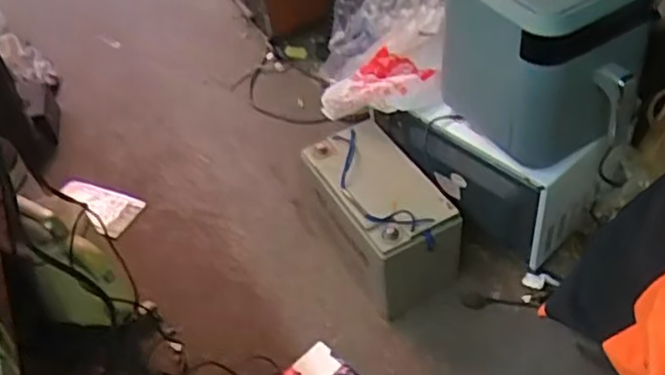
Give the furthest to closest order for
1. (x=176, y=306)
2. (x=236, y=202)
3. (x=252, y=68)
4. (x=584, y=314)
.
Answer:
1. (x=252, y=68)
2. (x=236, y=202)
3. (x=176, y=306)
4. (x=584, y=314)

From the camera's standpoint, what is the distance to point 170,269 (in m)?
1.476

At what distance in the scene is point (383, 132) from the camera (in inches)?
57.51

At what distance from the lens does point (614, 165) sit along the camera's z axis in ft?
4.539

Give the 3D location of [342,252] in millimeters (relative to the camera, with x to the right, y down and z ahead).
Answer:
(22, 142, 1489)

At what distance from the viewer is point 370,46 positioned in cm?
165.7

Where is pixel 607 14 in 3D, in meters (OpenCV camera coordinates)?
(0.468, -0.294, 1.141)

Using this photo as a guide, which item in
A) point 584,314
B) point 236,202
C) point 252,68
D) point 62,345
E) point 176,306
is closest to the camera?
point 584,314

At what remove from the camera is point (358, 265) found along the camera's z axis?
1.458m

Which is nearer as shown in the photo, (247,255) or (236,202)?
(247,255)

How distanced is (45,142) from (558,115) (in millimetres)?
1298

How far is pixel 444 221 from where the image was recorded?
125.2 cm

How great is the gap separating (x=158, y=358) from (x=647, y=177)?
104.5 cm

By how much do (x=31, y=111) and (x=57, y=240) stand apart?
662 mm

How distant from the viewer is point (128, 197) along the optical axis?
5.591ft

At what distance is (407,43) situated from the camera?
5.189 ft

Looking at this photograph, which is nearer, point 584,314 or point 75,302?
point 584,314

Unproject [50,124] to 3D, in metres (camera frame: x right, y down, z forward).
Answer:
(-0.737, -0.165, 1.871)

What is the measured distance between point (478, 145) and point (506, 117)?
0.155 meters

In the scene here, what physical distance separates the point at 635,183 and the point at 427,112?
1.437 ft

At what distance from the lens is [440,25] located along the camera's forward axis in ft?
5.398

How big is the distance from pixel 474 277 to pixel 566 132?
1.222ft

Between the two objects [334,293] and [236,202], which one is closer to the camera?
[334,293]
